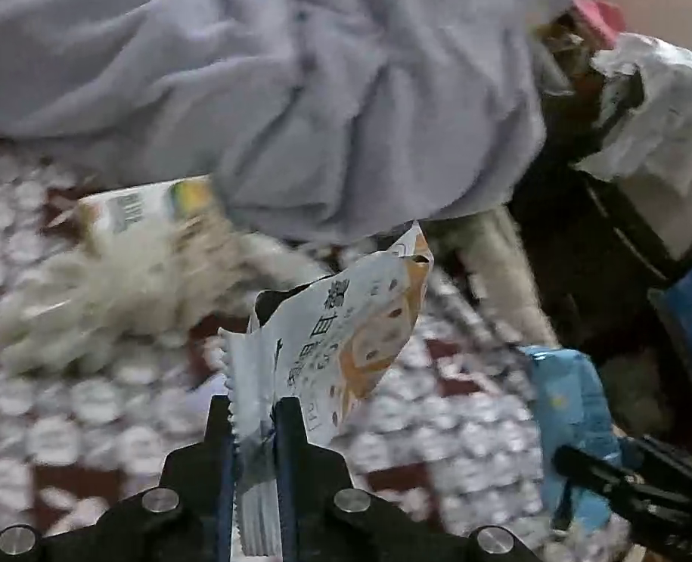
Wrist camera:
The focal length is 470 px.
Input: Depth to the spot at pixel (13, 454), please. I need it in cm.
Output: The spot at pixel (13, 454) sits about 17.6 cm away.
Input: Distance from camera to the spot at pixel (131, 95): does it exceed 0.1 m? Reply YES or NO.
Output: YES
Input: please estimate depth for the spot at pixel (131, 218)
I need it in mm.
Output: Roughly 272 mm.
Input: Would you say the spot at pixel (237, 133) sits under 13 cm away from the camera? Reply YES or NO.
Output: NO
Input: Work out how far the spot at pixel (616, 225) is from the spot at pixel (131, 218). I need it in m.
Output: approx 1.326 m
